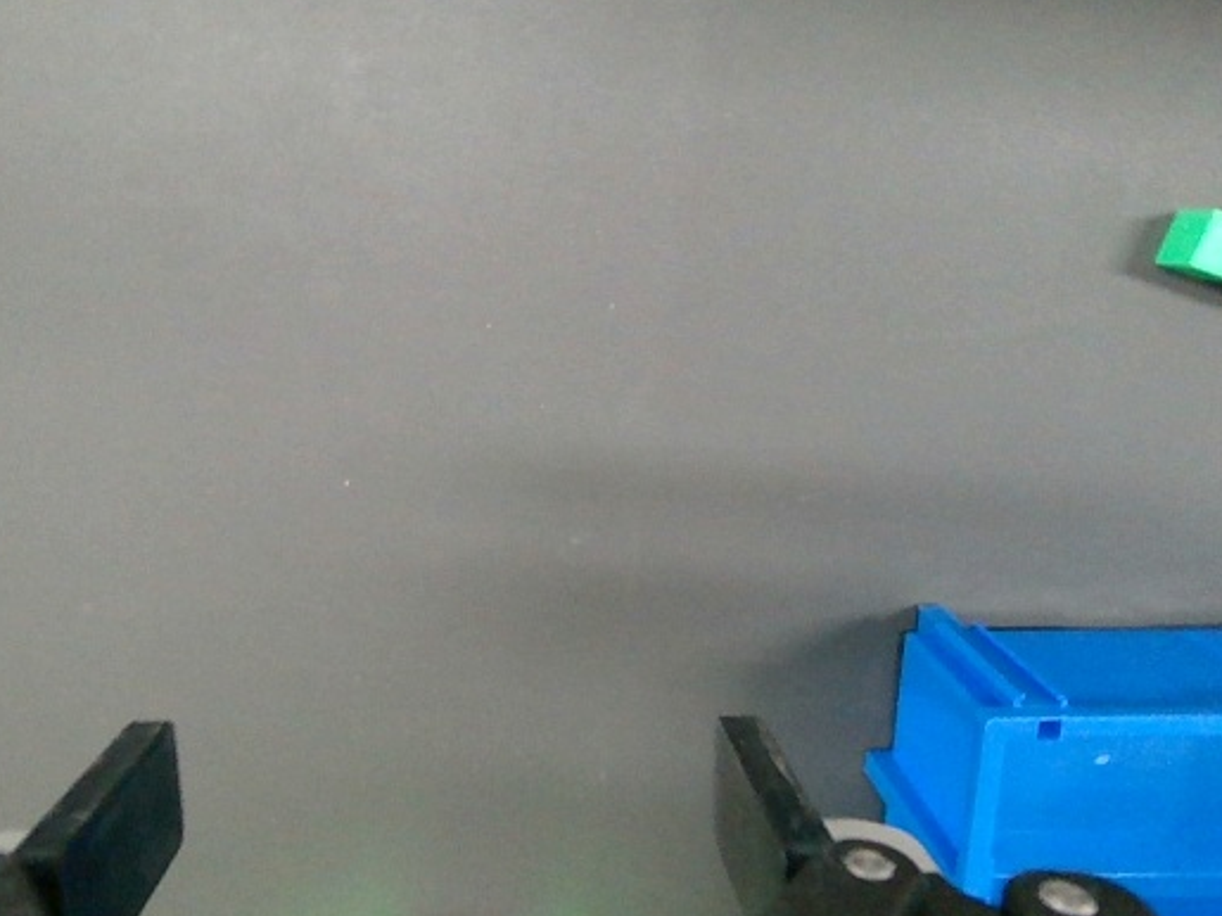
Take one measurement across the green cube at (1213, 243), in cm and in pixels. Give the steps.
Actual size ≈ 4.0 cm
Edge pixels: (1205, 279), (1221, 212)
Size in the image = √((1221 - 1205)² + (279 - 212)²) = 69 px
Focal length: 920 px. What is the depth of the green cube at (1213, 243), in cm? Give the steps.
Distance = focal length × actual size / size in the image = 920 × 4.0 / 69 = 53.3 cm
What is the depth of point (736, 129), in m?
0.566
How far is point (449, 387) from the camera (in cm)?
60.3
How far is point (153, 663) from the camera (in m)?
0.648
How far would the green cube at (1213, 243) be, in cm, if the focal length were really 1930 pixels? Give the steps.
Distance = focal length × actual size / size in the image = 1930 × 4.0 / 69 = 111.9 cm
